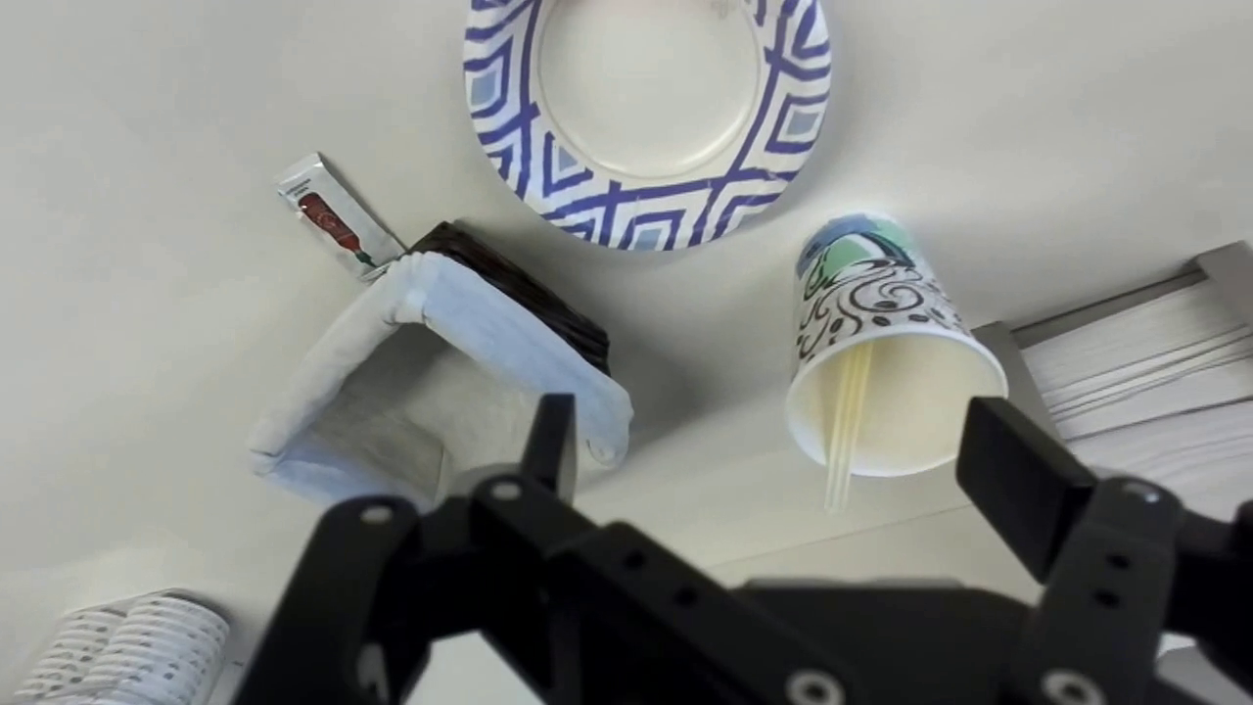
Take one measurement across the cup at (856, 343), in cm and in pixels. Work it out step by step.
Physical size: about 12.1 cm
Opposite edges: (798, 260), (941, 465)
Size in the image = sqrt((941 - 798)^2 + (465 - 260)^2) = 250 px
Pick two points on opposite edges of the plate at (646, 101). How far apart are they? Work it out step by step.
Physical size: about 14.7 cm
Opposite edges: (473, 125), (821, 125)
Size in the image = 821 - 473 = 348 px
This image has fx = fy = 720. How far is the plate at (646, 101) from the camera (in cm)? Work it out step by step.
Distance = focal length * physical size / size in the image = 720 * 14.7 / 348 = 30.4 cm
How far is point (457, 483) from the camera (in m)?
0.475
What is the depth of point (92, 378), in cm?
49.2
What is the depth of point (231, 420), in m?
0.512
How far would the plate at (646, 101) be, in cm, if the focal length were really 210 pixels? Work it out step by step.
Distance = focal length * physical size / size in the image = 210 * 14.7 / 348 = 8.9 cm
